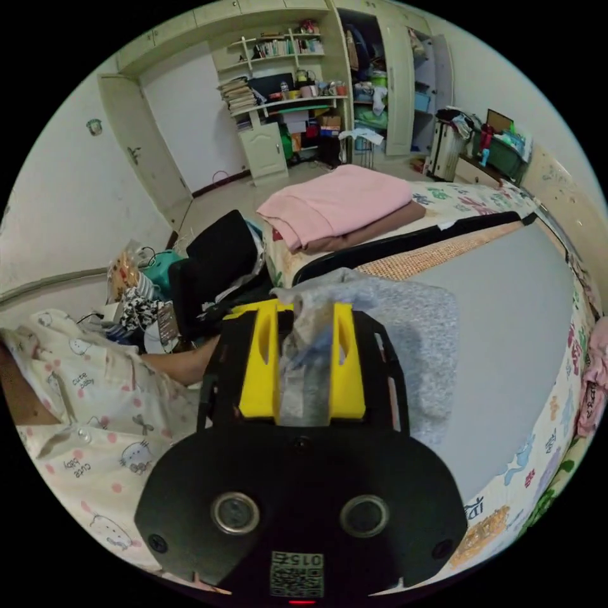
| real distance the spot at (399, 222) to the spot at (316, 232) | 9 in |
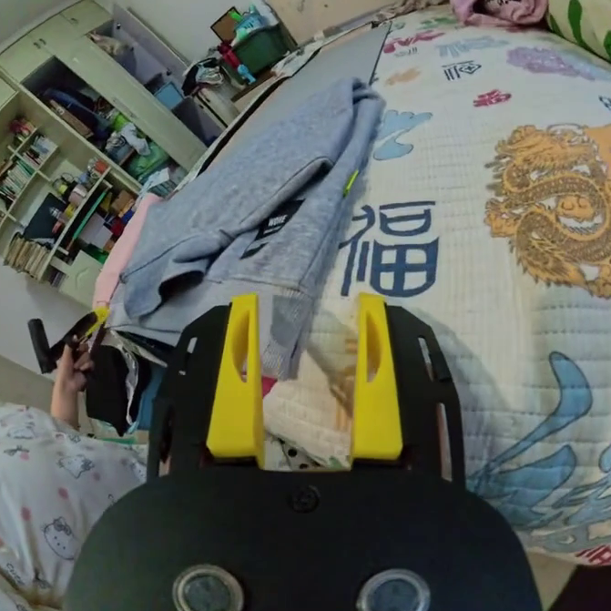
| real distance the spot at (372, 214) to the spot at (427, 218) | 2 in |
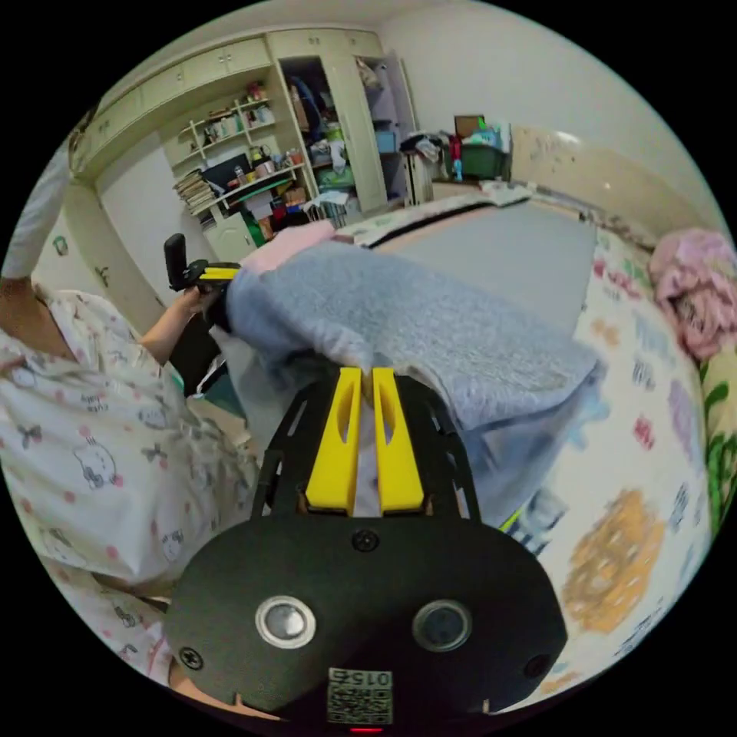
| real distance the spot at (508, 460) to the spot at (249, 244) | 102 in |
